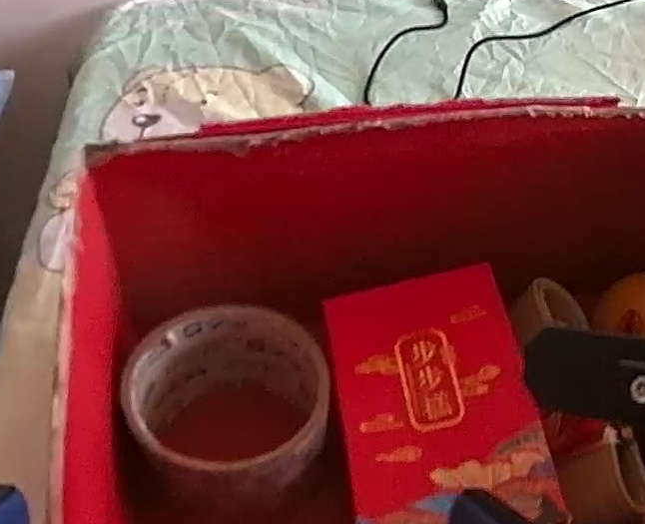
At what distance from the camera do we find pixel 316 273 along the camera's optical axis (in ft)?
1.173

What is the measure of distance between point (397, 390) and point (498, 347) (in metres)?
0.047

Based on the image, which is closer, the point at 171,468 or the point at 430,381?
the point at 171,468

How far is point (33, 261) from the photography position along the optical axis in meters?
0.431

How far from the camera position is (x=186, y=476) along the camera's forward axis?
27.1cm

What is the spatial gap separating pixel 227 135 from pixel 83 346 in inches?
4.10

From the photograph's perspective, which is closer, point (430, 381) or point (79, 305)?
point (79, 305)

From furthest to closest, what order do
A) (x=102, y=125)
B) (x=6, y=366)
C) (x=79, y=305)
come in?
(x=102, y=125), (x=6, y=366), (x=79, y=305)

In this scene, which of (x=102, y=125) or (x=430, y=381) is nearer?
(x=430, y=381)

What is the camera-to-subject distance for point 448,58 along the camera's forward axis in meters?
0.579

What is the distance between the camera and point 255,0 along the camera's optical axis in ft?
2.105

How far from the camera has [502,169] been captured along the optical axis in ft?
1.077

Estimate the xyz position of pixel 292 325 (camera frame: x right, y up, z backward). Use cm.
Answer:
(-1.3, -2.7, -31.3)

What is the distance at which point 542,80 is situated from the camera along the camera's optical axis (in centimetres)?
56.1

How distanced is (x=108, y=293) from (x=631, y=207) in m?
0.257

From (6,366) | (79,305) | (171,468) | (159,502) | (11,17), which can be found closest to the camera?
(79,305)

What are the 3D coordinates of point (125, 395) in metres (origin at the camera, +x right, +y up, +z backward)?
(-0.079, -0.053, -0.288)

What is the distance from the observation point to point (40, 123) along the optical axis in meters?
0.734

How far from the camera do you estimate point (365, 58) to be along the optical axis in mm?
575

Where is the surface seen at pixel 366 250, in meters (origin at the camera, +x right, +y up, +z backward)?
(0.021, 0.006, -0.352)

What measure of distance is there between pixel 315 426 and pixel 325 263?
96mm

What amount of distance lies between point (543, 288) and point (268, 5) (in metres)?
0.400

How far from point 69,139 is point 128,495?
11.91 inches
